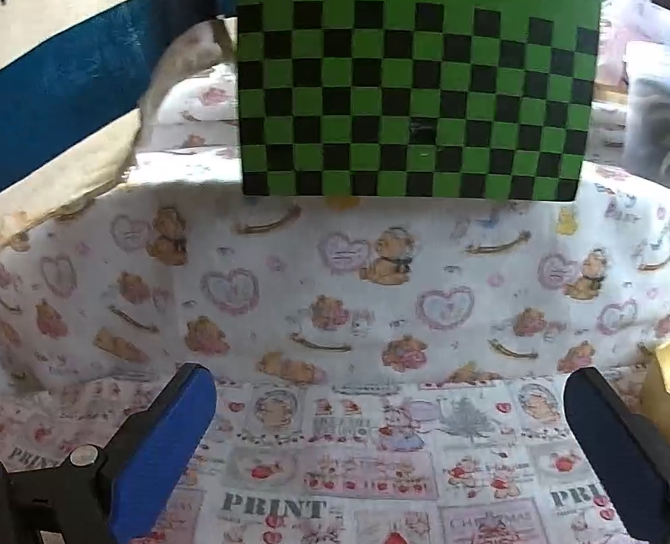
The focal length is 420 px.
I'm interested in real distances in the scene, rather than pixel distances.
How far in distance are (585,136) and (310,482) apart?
229 millimetres

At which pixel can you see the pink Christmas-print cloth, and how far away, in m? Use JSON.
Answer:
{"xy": [389, 506], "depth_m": 0.187}

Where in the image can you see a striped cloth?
(18, 21)

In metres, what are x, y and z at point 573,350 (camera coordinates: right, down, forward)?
(0.170, 0.059, 0.260)

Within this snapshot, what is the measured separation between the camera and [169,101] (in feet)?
0.984

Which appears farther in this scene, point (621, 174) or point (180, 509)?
point (621, 174)

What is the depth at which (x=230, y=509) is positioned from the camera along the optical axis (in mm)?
185

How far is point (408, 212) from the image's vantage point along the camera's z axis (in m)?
0.219

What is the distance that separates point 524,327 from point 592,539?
5.78 inches

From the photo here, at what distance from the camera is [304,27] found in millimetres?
156

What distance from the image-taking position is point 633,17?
312mm

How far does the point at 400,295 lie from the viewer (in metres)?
0.244

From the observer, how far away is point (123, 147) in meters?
0.213

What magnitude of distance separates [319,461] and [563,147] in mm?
211

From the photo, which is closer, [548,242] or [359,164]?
[359,164]

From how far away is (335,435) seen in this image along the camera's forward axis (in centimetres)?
23.3

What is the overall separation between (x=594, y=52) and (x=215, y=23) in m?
0.182

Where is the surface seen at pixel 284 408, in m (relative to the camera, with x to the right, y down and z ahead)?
(-0.034, 0.088, 0.255)

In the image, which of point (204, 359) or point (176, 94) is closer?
point (204, 359)
